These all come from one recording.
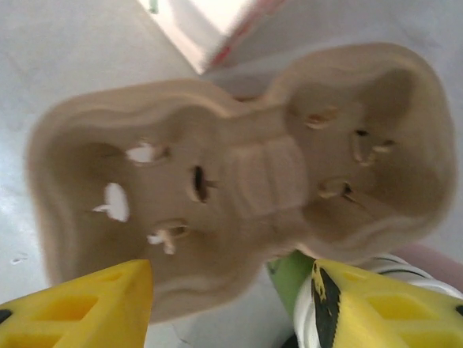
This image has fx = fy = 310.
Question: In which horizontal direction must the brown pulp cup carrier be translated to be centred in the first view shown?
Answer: Left.

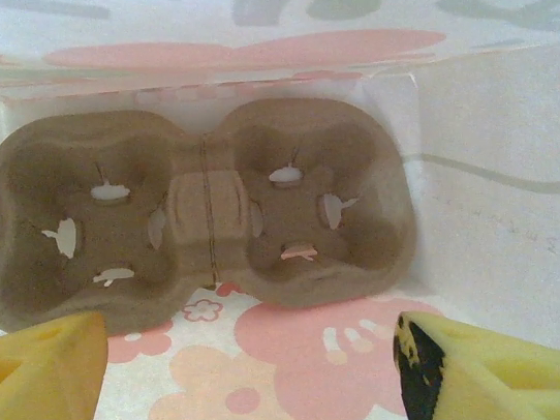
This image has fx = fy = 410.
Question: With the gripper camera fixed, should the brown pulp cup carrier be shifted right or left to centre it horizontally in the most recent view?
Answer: Right.

